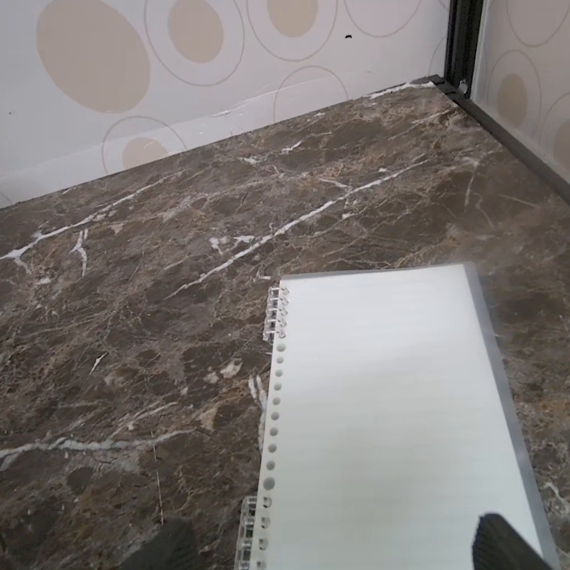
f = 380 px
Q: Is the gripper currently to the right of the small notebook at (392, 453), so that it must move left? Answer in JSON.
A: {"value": false}
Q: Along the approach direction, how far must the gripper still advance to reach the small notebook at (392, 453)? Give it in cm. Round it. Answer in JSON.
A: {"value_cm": 10}
